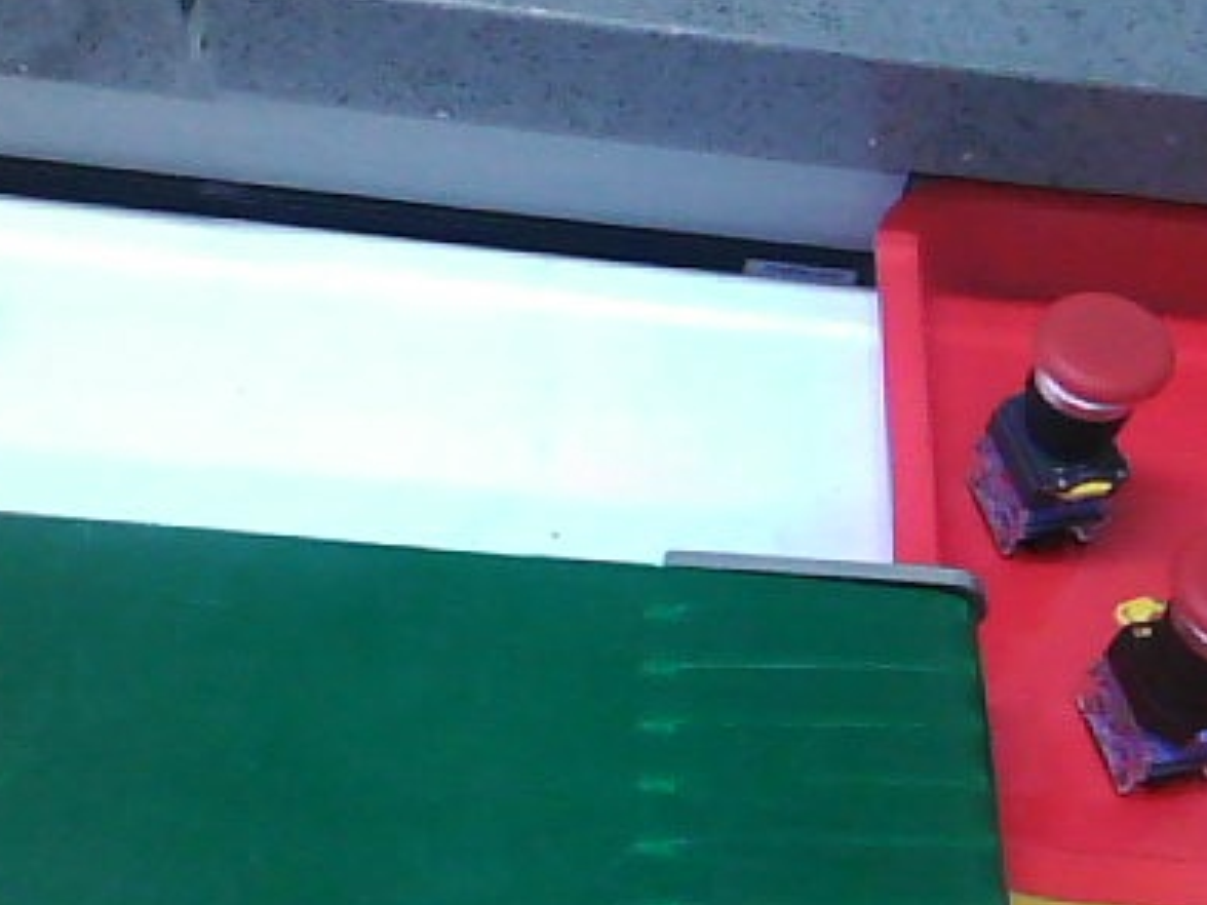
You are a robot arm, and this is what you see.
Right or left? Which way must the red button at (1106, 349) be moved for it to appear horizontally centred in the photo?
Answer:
left
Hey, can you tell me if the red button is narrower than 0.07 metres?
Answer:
Yes.
